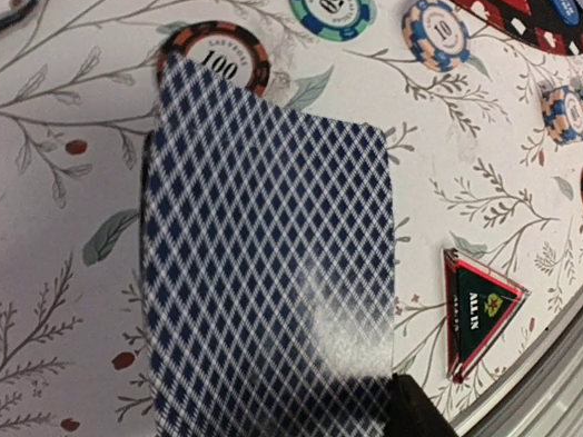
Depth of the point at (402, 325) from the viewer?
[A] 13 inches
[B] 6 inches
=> B
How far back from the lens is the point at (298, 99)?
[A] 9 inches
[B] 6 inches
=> B
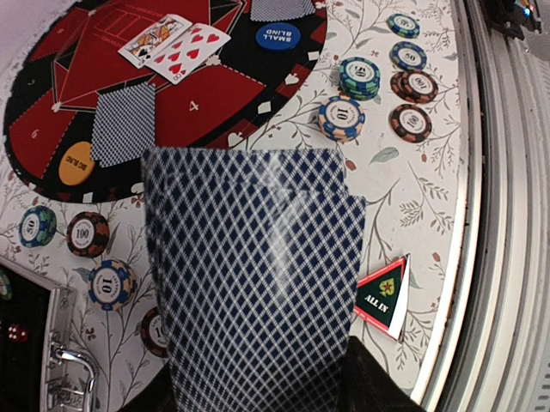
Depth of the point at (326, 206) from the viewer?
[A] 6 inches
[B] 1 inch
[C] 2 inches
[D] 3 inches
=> D
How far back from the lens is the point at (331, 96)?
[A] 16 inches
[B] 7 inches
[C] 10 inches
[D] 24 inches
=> C
